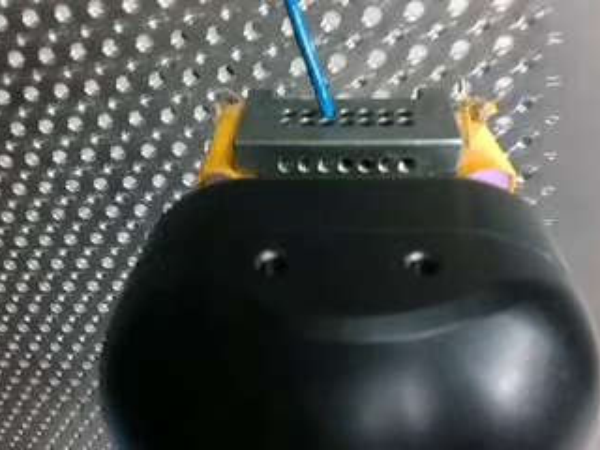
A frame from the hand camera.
As far as I can tell, point <30, 209> is 38.5 cm from the camera.
The grey connector seen at <347, 141> is at a depth of 11.8 cm.
Point <540, 394> appears at a camera distance of 6.9 cm.
For point <158, 141> versus point <242, 207>, the deeper object is point <158, 141>.
The range from the camera to point <561, 237> is 31.0 cm.
